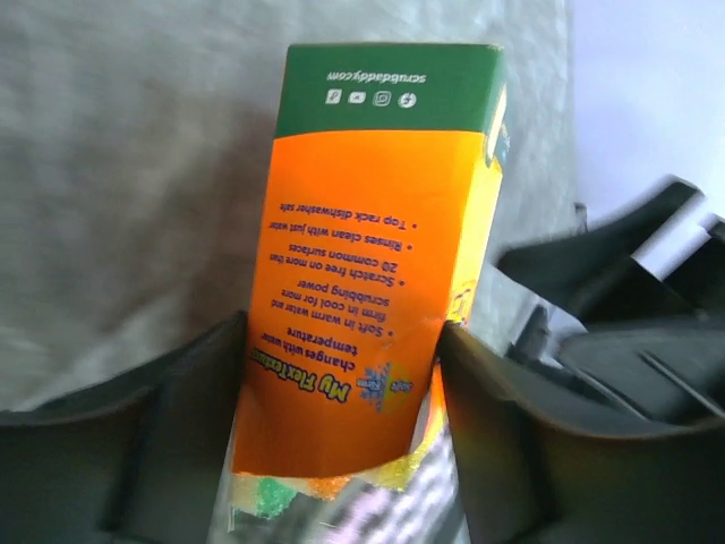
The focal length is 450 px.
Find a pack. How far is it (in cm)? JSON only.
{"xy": [380, 227], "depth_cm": 12.0}
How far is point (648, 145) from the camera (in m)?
0.53
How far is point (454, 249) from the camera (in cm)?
11.7
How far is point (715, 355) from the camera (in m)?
0.18
